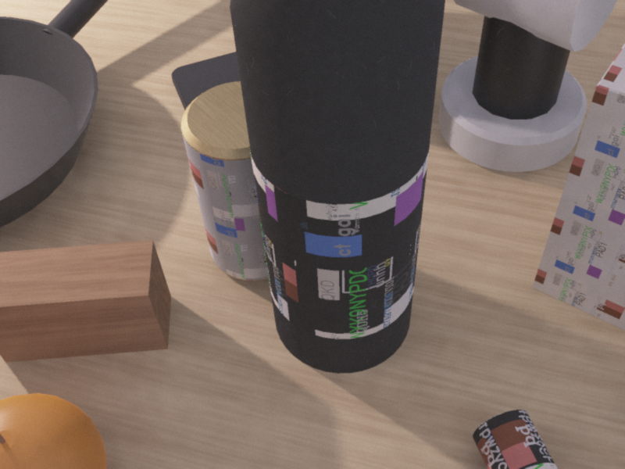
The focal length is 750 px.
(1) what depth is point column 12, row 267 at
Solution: 444 mm.
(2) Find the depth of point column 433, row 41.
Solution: 295 mm.
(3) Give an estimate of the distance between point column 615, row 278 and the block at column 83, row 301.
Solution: 311 mm.
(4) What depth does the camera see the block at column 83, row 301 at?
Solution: 428 mm.
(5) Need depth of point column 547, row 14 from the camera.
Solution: 456 mm.
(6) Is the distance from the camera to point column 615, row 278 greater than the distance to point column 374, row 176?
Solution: Yes.
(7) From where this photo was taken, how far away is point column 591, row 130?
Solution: 381 mm.
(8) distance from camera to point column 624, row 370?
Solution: 451 mm.
